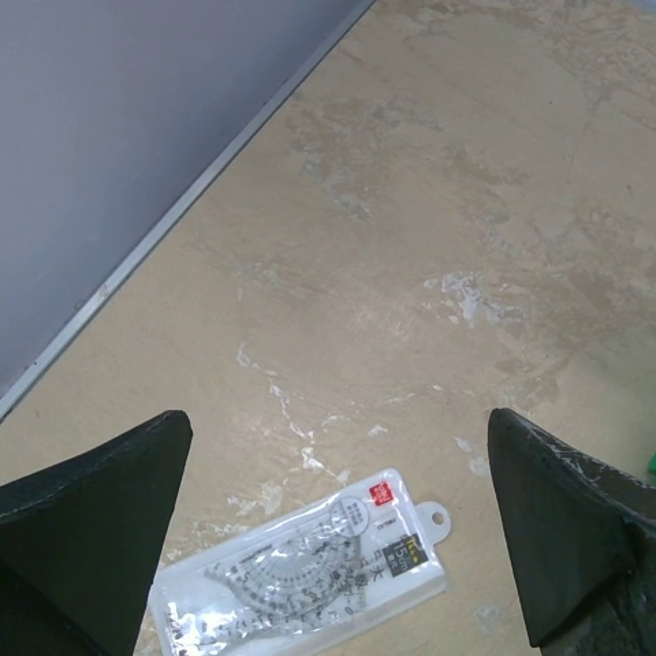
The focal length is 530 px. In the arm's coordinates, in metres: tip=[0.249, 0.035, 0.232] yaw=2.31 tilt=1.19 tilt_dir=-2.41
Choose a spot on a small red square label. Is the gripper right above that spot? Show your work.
Small red square label: at (381, 495)
Spot straight below the gripper: (347, 484)
Error right in the picture ≈ 0.022 m
Error up in the picture ≈ -0.007 m
Picture right, in the arm's axes = (cos(yaw), sin(yaw)) = (cos(2.31), sin(2.31)) = (-0.674, 0.739)
Picture up, in the arm's axes = (-sin(yaw), cos(yaw)) = (-0.739, -0.674)
Move = error right × picture right + error up × picture up = 0.022 × (-0.674, 0.739) + (-0.007) × (-0.739, -0.674) = (-0.010, 0.021) m
New position = tip + move = (0.249, 0.035) + (-0.010, 0.021) = (0.239, 0.056) m
Length of the move = √((-0.010)² + 0.021²) = 0.023 m
Lined up (within 0.02 m)? 0.023 ≥ 0.02, so no
